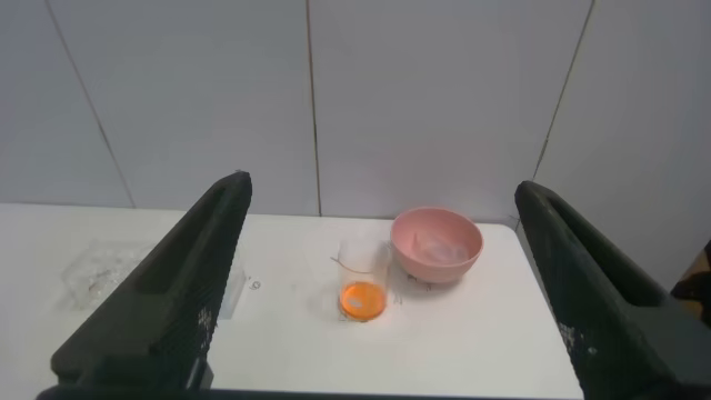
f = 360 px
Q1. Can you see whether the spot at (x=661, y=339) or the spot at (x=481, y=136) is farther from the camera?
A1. spot at (x=481, y=136)

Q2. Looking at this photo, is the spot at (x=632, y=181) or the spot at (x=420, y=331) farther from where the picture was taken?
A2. spot at (x=632, y=181)

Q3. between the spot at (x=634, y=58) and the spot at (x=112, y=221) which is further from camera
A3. spot at (x=112, y=221)

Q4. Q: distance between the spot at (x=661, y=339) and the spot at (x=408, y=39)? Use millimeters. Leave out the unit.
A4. 539

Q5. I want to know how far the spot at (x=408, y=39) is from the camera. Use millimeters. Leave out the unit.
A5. 534

